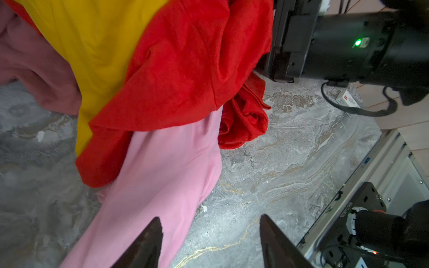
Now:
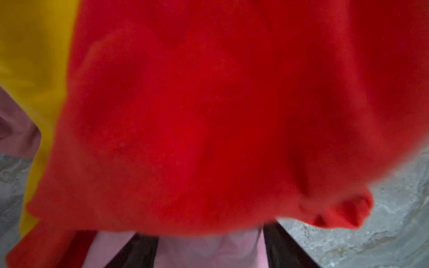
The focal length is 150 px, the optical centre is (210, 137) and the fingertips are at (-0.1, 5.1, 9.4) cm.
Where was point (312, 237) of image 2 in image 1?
[255, 167]
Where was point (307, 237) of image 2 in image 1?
[252, 166]
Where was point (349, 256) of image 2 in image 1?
[276, 177]
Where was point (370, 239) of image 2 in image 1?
[288, 167]
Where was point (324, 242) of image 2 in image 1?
[262, 169]
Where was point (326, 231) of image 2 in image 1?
[263, 163]
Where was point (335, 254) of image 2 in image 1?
[268, 176]
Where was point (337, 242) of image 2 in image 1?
[270, 169]
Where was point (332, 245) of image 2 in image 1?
[267, 171]
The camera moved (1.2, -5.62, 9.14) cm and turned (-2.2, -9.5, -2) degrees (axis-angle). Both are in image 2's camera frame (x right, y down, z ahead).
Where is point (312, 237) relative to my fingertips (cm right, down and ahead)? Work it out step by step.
Same point in image 1: (255, 167)
Lens distortion: small
With the camera's turn undone = (255, 167) rotated by (2.2, 9.5, 2) degrees = (282, 165)
Parallax in y = 165 - 237 = -72 px
Pixels from centre = 165 - 137 = 28 px
Depth = (focal length × move down - pixels from centre × move ahead) / parallax = (150 × (-5.62) - 28 × 9.14) / (-72) = (-843 - 255.92) / (-72) = -1098.92 / (-72) = 15.3 cm
Right of the camera ≈ 10.4 cm
Down from the camera ≈ 9.6 cm
From the fingertips = (right, down, depth) - fingertips = (10.4, 9.6, 15.3) - (-0.1, 5.1, 9.4) = (10.5, 4.5, 5.9) cm
Between the fingers? no
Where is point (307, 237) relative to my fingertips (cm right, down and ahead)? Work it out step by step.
Same point in image 1: (252, 166)
Lens distortion: small
With the camera's turn undone = (252, 166) rotated by (2.2, 9.5, 2) degrees = (279, 164)
Parallax in y = 164 - 237 = -73 px
Pixels from centre = 164 - 137 = 27 px
Depth = (focal length × move down - pixels from centre × move ahead) / parallax = (150 × (-5.62) - 27 × 9.14) / (-73) = (-843 - 246.78) / (-73) = -1089.78 / (-73) = 14.9 cm
Right of the camera ≈ 9.7 cm
Down from the camera ≈ 9.3 cm
From the fingertips = (right, down, depth) - fingertips = (9.7, 9.3, 14.9) - (-0.1, 5.1, 9.4) = (9.8, 4.2, 5.5) cm
Between the fingers? no
